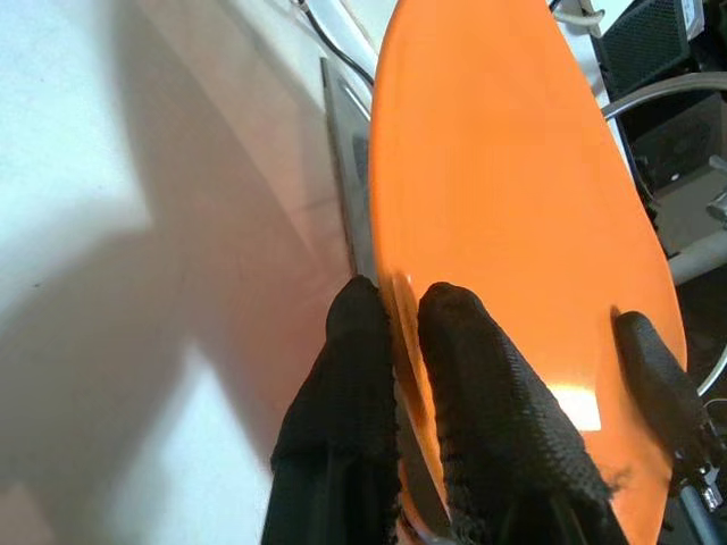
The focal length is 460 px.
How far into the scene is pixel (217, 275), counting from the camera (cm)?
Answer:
The depth of pixel (217, 275) is 14.1 cm.
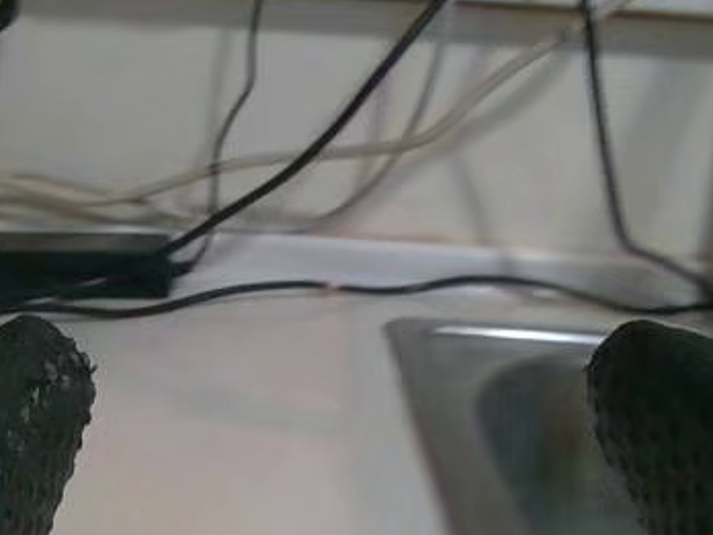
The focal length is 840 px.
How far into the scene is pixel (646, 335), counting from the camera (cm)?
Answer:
The depth of pixel (646, 335) is 9.6 cm.
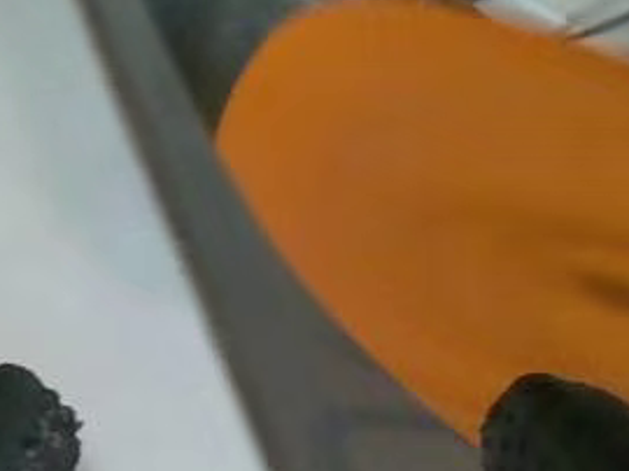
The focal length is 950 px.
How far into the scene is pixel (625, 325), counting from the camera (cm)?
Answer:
The depth of pixel (625, 325) is 26.8 cm.
